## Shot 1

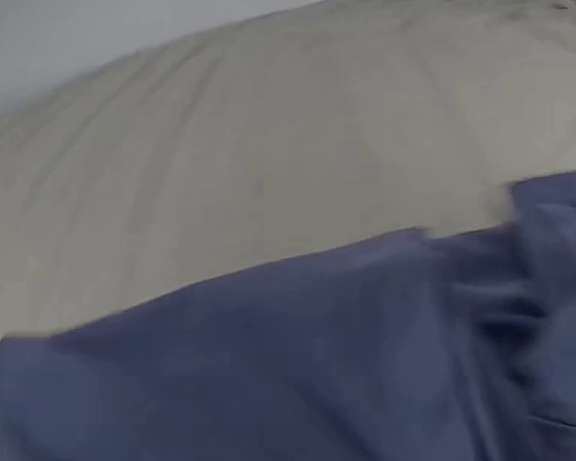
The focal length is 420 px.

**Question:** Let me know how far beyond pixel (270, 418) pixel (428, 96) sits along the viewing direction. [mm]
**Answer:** 196 mm

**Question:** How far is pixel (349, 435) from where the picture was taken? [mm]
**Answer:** 135 mm

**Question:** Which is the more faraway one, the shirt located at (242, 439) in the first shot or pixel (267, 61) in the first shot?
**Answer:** Pixel (267, 61) in the first shot

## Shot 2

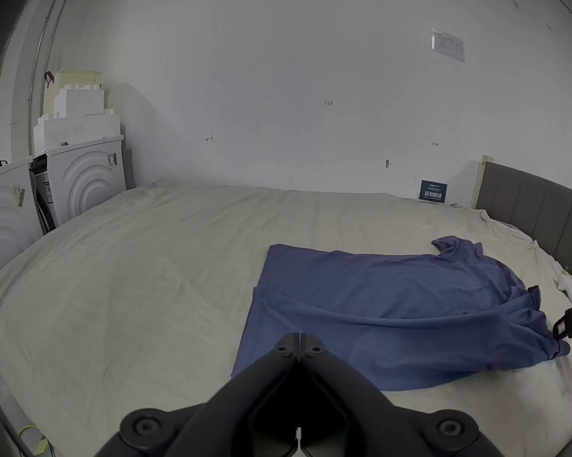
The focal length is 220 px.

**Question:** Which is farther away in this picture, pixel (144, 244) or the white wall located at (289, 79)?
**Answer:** The white wall located at (289, 79)

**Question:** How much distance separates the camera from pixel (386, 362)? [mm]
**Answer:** 244 mm

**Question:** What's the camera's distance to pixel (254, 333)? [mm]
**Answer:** 291 mm

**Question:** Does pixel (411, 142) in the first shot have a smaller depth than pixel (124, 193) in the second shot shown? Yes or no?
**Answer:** Yes

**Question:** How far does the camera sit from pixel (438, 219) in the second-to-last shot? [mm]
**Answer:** 217 mm

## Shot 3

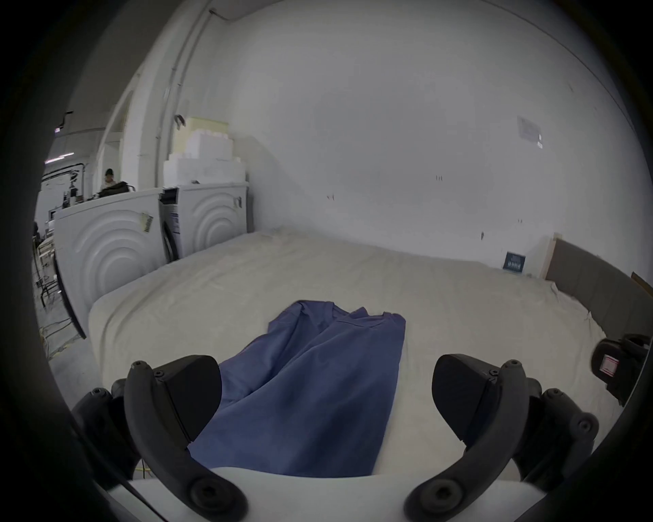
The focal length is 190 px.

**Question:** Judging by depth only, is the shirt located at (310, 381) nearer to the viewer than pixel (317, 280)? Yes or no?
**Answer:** Yes

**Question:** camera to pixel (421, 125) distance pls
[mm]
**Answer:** 839 mm

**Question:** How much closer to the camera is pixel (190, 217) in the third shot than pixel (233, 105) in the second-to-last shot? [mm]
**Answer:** 224 mm

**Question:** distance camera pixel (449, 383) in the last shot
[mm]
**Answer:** 63 mm

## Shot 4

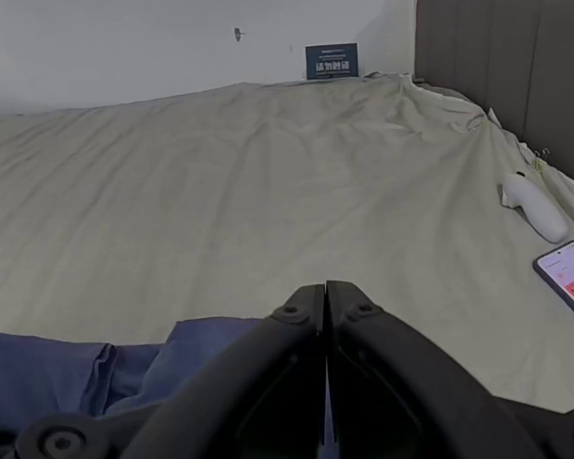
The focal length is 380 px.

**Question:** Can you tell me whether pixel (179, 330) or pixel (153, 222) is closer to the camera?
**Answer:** Pixel (179, 330)

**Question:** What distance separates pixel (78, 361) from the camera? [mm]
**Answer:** 339 mm

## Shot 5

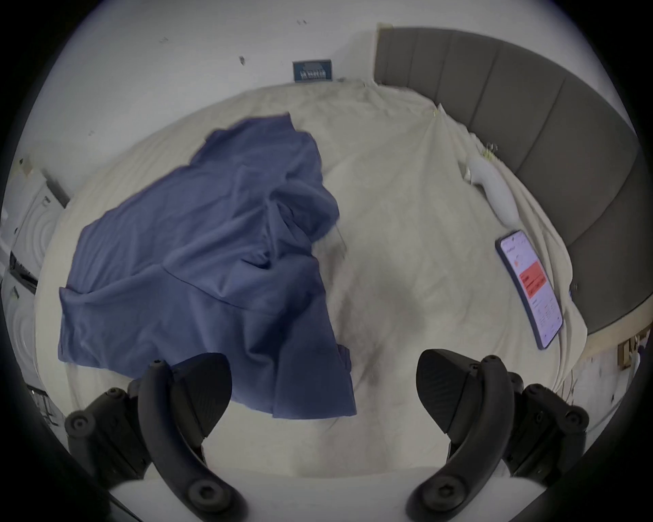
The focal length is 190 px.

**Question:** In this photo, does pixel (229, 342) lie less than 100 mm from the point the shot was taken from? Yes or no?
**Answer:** No

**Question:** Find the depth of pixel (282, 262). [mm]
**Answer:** 177 mm

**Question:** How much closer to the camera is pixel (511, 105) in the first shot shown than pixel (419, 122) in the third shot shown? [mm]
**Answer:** 521 mm

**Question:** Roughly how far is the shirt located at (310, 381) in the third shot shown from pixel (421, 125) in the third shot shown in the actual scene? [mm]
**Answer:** 1265 mm

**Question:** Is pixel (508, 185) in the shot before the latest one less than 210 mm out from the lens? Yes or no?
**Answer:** No

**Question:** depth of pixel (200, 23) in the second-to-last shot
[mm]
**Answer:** 1065 mm

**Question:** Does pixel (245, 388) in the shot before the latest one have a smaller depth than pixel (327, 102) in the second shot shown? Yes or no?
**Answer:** Yes

